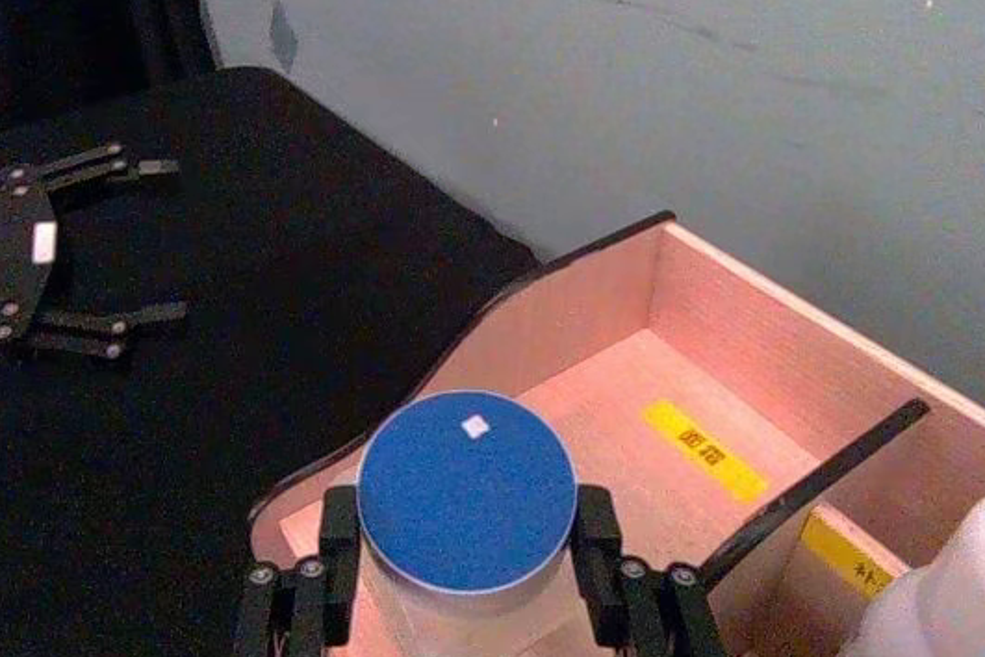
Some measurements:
the lid at x=468, y=492 breadth (cm):
5
